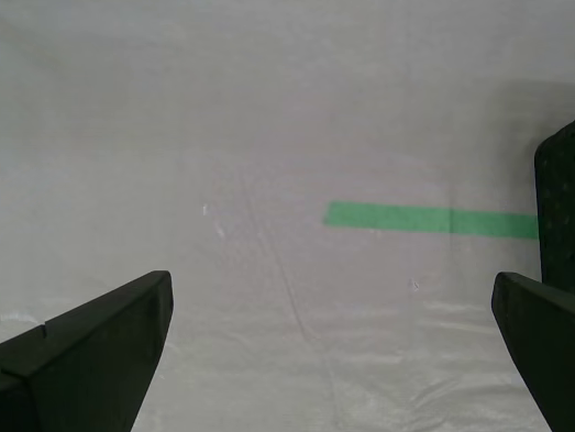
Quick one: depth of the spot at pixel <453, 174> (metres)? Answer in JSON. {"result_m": 0.327}
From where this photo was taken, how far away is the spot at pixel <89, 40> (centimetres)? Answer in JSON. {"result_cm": 33.3}
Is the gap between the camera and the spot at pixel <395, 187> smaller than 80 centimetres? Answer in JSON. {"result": true}
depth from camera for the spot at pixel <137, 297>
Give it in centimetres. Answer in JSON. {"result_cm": 8.8}
